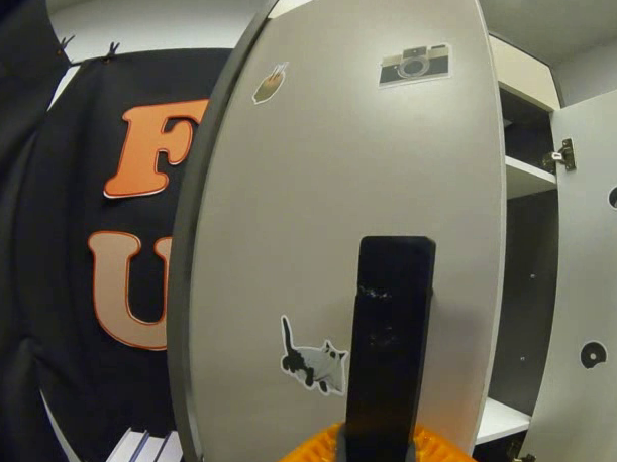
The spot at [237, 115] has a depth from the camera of 9.1in.
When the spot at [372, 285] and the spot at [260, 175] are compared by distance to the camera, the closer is the spot at [372, 285].
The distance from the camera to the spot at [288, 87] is 8.5in.
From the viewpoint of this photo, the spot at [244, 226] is 7.9in away.
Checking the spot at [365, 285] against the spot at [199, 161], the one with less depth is the spot at [365, 285].
